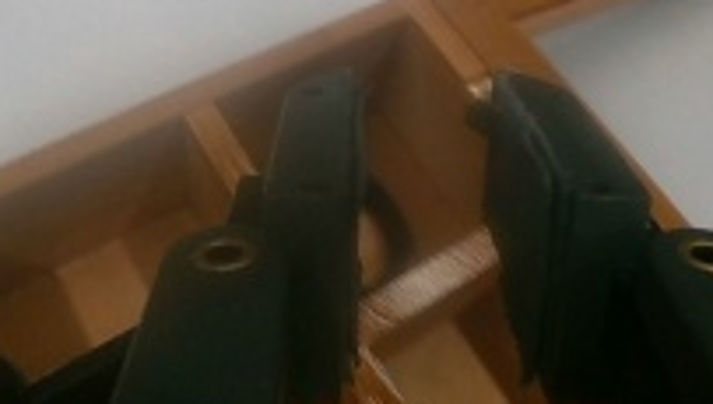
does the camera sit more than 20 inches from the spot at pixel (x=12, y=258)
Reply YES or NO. NO
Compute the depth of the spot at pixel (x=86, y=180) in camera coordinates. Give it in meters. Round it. 0.17 meters or so.
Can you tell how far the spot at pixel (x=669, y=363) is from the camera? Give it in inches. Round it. Roughly 3 inches from the viewpoint.
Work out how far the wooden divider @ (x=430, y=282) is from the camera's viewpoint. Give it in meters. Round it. Depth: 0.16 meters.
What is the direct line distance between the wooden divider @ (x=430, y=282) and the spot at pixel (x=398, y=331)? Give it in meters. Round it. Around 0.01 meters.
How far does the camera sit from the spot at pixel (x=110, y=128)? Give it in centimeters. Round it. 16 centimeters or so.
